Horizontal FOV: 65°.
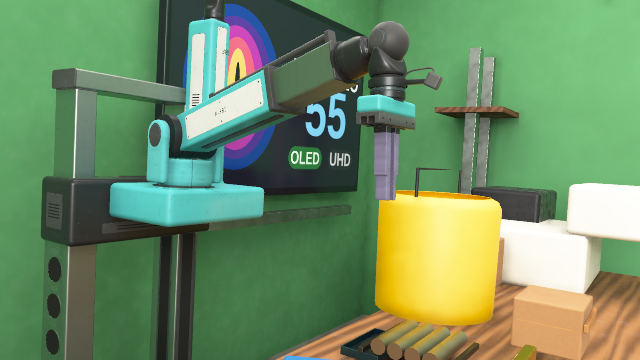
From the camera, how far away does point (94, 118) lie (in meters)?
1.317

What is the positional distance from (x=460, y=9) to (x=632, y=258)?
1682 millimetres

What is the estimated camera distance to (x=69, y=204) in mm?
1240

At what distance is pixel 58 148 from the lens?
4.331 feet

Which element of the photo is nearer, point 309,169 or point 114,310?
point 114,310

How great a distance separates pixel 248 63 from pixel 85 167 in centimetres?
108.6

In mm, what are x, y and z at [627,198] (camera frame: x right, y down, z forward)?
(1036, 62, 1705)

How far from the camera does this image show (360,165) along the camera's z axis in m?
3.329

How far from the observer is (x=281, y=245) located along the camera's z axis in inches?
105.97

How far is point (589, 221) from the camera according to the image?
1.769 meters

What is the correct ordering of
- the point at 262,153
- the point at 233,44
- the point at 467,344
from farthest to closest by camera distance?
1. the point at 262,153
2. the point at 233,44
3. the point at 467,344

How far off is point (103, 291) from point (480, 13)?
2505 millimetres

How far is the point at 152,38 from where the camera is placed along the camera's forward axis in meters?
1.939

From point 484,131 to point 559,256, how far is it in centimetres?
125.7

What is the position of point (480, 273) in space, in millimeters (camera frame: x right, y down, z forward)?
(451, 263, 1421)

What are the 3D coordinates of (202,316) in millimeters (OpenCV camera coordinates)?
(-524, 609, 2255)

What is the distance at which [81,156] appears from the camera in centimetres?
129.5

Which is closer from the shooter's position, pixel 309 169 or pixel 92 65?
pixel 92 65

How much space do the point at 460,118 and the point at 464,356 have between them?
2.189 m

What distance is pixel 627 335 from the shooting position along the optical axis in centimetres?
140.3

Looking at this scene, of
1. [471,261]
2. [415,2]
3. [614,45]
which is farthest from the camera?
[415,2]

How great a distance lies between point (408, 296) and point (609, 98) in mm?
1879

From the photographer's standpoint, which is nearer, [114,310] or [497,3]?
[114,310]
